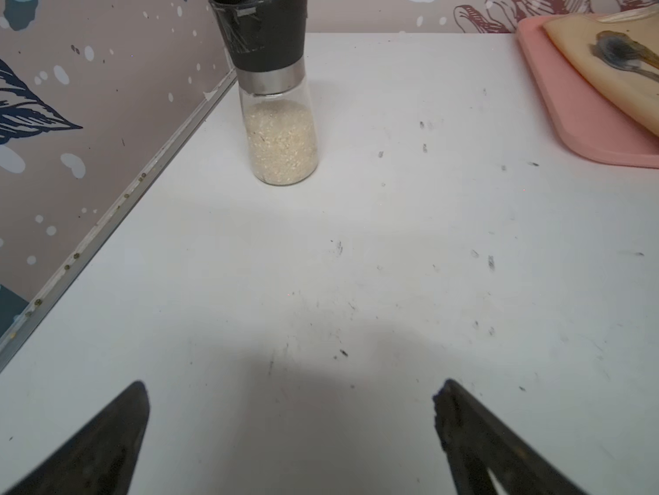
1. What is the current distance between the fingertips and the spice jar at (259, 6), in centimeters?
roughly 17.9 centimeters
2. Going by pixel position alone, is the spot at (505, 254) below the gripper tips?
no
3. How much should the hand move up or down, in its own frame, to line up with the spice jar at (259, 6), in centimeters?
up: 11.5 centimeters
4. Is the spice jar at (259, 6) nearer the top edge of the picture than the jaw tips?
yes
